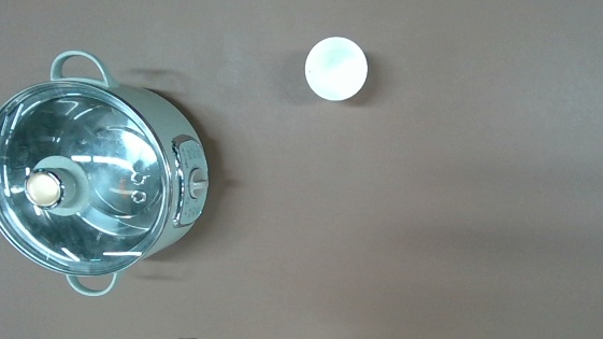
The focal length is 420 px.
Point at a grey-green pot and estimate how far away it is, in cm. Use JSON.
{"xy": [91, 185], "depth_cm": 50.1}
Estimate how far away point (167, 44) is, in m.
0.602
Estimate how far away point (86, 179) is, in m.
0.487
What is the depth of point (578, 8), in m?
0.569
